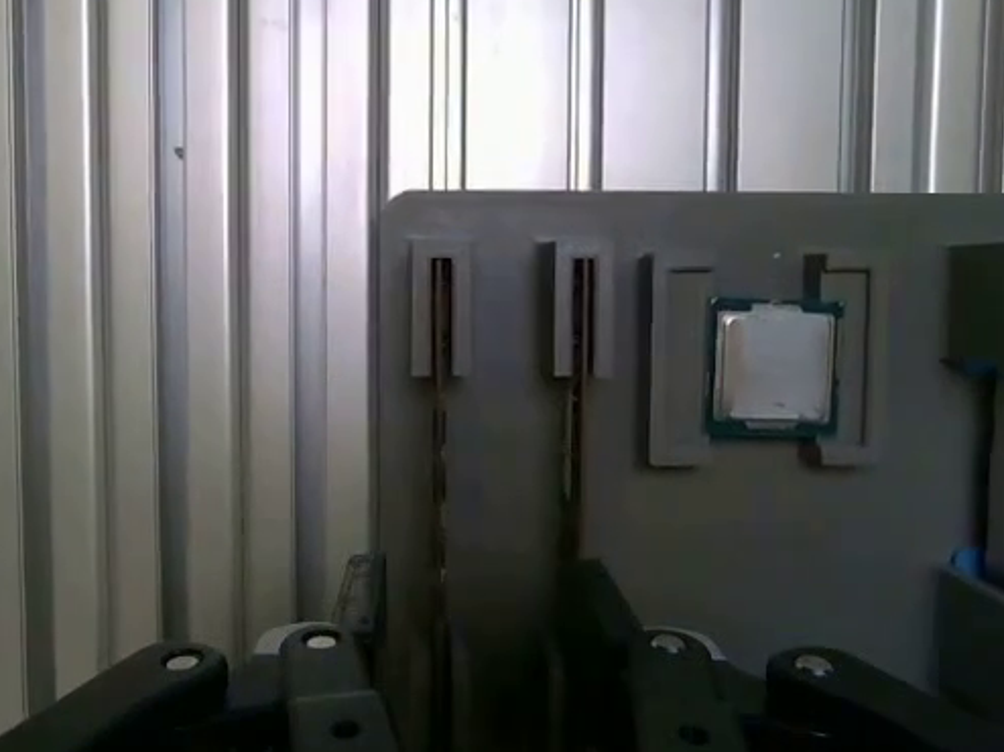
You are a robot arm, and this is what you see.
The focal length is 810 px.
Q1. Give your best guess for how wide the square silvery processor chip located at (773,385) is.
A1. 3.3 cm.

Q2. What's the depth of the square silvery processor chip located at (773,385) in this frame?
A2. 21.3 cm.

